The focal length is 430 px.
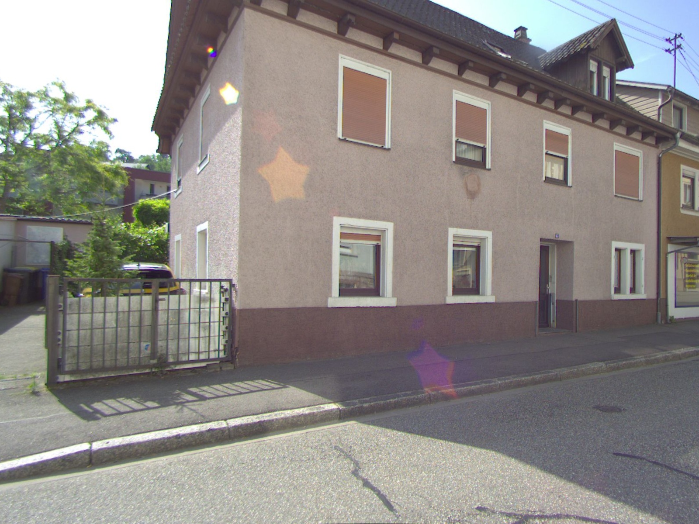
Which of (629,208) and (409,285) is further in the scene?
(629,208)

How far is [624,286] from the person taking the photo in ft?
38.1

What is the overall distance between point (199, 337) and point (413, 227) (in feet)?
13.6

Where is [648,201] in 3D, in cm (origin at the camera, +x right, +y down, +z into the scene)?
(886, -174, 1226)

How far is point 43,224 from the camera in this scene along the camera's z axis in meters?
15.7

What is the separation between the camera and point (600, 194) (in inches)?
434

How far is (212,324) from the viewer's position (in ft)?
21.6

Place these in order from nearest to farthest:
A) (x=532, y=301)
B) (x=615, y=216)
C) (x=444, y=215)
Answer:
(x=444, y=215) → (x=532, y=301) → (x=615, y=216)

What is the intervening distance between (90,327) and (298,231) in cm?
309

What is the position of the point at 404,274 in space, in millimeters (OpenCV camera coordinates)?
(1027, 221, 7949)

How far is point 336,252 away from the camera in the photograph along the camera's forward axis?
7.86 m

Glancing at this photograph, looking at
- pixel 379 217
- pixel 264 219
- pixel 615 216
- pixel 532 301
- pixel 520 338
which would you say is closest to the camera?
pixel 264 219

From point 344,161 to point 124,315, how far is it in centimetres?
399

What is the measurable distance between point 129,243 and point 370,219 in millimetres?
15007

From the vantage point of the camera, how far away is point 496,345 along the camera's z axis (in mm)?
8340

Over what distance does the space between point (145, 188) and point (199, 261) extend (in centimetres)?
3858

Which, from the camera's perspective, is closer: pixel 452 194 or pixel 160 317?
pixel 160 317

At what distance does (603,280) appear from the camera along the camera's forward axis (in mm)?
11130

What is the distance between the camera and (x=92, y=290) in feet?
21.2

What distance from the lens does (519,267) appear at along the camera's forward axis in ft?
31.2

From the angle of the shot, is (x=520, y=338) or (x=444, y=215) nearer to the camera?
(x=444, y=215)

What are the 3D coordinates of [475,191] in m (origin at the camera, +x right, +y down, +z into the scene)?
(2.64, -1.40, 8.83)

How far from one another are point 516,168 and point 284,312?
6060 millimetres
